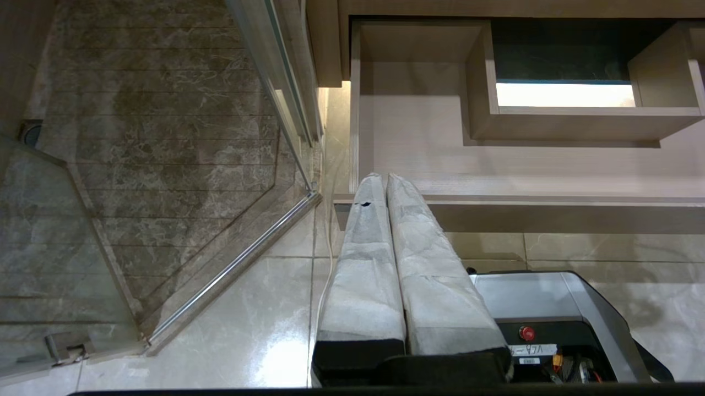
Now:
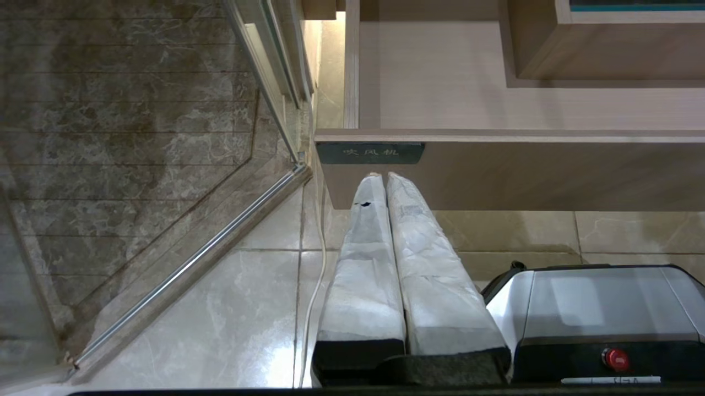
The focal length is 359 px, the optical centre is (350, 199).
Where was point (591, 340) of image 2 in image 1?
[512, 320]
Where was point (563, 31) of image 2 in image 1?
[494, 117]
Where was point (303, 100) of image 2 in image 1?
[315, 140]
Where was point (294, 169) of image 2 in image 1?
[308, 195]
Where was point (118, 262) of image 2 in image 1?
[174, 266]
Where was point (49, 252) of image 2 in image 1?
[122, 258]
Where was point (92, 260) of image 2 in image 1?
[154, 264]
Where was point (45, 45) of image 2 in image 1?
[108, 92]
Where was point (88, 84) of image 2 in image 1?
[144, 124]
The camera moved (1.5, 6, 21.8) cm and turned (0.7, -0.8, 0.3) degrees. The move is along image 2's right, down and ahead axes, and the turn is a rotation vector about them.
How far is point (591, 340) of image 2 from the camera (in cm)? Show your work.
Match in image 1: (512, 320)
Lens distortion: small
Corrected for the turn = (512, 320) rotated by (-0.7, 0.8, -0.3) degrees = (519, 325)
Disparity in x = 519 - 591 = -72 px
Pixels from centre = 519 - 350 = 169 px
Depth = (focal length × move right - pixels from centre × move ahead) / disparity = (359 × 1.5 - 169 × 21.8) / (-72) = (538.5 - 3684.2) / (-72) = -3145.7 / (-72) = 43.7 cm
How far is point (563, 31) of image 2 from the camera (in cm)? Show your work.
Match in image 1: (494, 117)
Lens distortion: small
Corrected for the turn = (494, 117) rotated by (-0.7, 0.8, -0.3) degrees = (499, 120)
Disparity in y = 120 - 31 = 89 px
Pixels from centre = 120 - 199 = -79 px
Depth = (focal length × move down - pixels from centre × move ahead) / disparity = (359 × 6 - (-79) × 21.8) / 89 = (2154 - (-1722.2)) / 89 = 3876.2 / 89 = 43.6 cm
